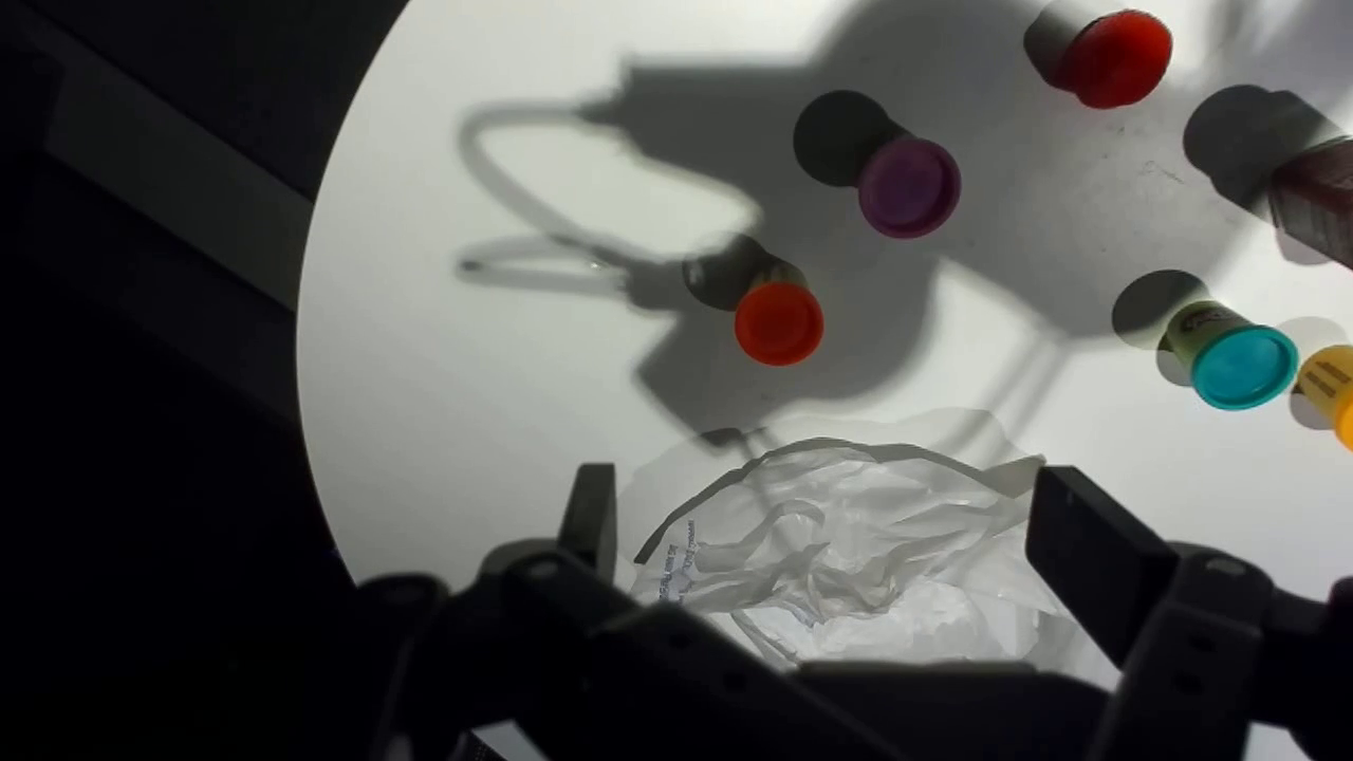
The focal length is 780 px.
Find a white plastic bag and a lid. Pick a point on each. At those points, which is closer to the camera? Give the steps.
White plastic bag: pixel (848, 556), depth ≈ 56.7 cm
Lid: pixel (777, 323), depth ≈ 45.3 cm
Depths: 45.3 < 56.7
Closer: lid
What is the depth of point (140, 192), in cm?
138.9
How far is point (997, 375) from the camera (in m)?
0.502
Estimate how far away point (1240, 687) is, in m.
0.084
